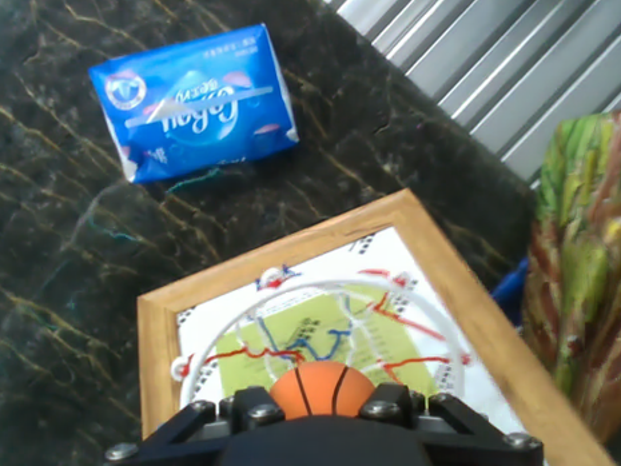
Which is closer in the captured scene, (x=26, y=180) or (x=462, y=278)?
(x=462, y=278)

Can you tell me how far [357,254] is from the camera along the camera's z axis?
1.656 feet

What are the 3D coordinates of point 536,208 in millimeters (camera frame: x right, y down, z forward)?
(210, -22, 555)

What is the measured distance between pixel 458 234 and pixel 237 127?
22.7 cm

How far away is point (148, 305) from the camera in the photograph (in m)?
0.526

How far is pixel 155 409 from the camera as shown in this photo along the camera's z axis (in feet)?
1.567

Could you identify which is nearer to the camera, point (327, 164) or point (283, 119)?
point (283, 119)

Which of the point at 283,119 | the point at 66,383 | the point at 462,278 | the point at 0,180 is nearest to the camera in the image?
the point at 462,278

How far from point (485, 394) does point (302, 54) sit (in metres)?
0.312

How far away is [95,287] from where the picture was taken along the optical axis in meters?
0.535

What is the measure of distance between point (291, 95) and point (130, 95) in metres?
0.134

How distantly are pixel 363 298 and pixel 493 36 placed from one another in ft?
0.879

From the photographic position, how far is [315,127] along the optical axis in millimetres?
526

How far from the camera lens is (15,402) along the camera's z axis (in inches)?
21.53

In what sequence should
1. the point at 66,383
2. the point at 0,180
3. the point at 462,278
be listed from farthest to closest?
the point at 66,383
the point at 0,180
the point at 462,278

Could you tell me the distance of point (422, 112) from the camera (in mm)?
532

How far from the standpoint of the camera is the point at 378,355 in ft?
1.365

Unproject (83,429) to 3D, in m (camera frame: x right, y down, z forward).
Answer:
(-0.204, 0.177, 0.556)

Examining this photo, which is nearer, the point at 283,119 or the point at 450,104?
the point at 283,119

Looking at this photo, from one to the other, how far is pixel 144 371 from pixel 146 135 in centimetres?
18.9

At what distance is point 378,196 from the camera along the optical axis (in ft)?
1.778

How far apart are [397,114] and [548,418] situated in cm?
28.4

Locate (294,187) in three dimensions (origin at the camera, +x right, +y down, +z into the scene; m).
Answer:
(-0.014, -0.040, 0.533)
